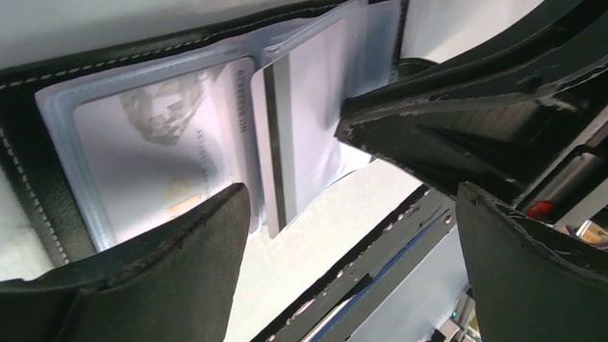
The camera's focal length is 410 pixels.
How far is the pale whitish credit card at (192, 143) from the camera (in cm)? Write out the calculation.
Physical size ≈ 5.1 cm
Edges: (93, 176), (250, 125)
Size in the image = √((250 − 93)² + (176 − 125)²) = 165 px
Depth = focal length × physical size ÷ size in the image = 410 × 5.1 ÷ 165 = 12.7 cm
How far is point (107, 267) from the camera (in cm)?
7.5
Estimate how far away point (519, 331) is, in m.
0.091
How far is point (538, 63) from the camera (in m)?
0.148
